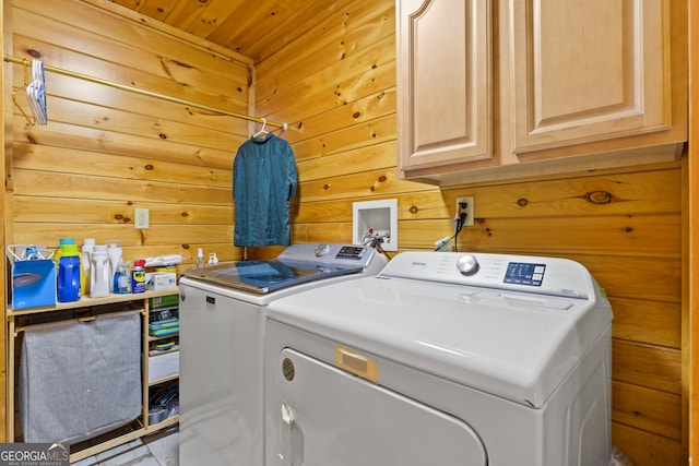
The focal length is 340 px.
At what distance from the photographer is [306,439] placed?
87 centimetres

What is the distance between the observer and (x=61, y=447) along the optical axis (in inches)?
64.0

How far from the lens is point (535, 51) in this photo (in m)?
0.94

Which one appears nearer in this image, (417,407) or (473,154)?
(417,407)

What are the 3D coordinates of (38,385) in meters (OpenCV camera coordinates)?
(-1.43, 0.70, 1.57)

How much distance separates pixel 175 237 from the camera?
7.47ft

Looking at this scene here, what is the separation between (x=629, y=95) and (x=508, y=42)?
354 mm

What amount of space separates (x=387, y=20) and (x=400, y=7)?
52cm

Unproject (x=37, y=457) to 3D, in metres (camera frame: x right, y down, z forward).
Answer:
(-1.42, 1.02, 1.55)

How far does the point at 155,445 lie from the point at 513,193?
2210 millimetres

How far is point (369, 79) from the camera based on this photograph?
5.90ft

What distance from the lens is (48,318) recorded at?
1.67 meters

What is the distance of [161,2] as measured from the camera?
6.58 feet

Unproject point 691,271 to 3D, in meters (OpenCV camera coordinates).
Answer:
(0.41, 0.05, 0.41)

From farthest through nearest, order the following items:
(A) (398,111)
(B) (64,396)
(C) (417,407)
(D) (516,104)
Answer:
(B) (64,396) > (A) (398,111) > (D) (516,104) > (C) (417,407)

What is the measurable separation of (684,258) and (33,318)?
2.56 m

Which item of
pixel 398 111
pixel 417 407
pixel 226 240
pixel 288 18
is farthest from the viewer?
pixel 226 240

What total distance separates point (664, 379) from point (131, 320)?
227cm

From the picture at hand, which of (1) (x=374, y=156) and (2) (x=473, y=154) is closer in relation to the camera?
(2) (x=473, y=154)

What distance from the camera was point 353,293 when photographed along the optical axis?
1.04 m

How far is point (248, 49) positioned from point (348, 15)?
0.97 meters

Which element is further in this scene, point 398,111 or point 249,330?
point 398,111

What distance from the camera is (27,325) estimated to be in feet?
5.18
